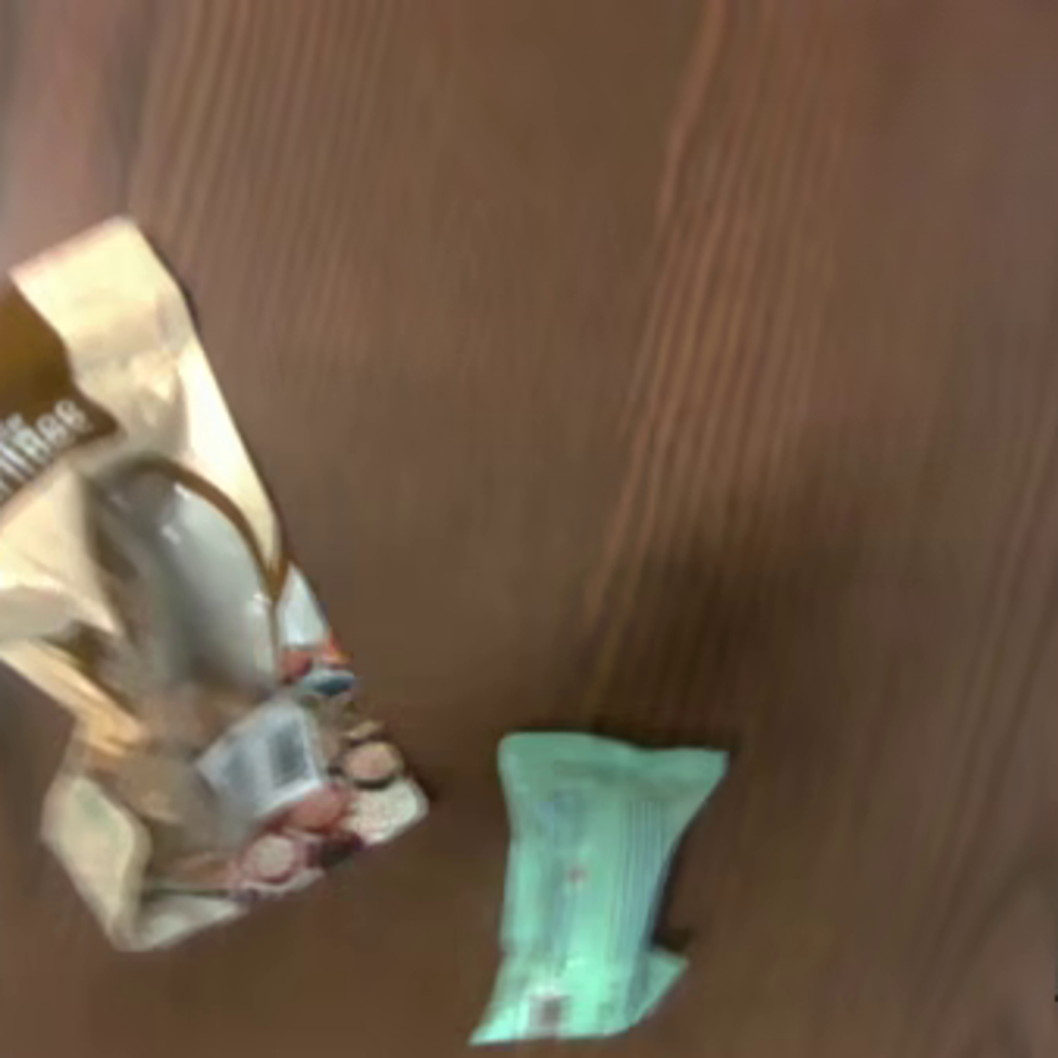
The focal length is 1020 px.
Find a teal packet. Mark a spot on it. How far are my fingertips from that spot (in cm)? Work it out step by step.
Where the fingertips would meet: at (451, 924), depth ~ 9.5 cm
Teal packet: at (602, 796), depth ~ 36.9 cm
Ahead = object depth - fingertip depth = 36.9 - 9.5 = 27.4 cm
Right of the fingertips ~ 5.2 cm
Down from the fingertips ~ 5.0 cm
Distance = sqrt(ahead**2 + right**2 + down**2) = sqrt(27.4**2 + 5.2**2 + 5.0**2) = 28.3 cm
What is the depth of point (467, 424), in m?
0.377
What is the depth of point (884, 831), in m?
0.448
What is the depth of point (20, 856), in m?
0.345
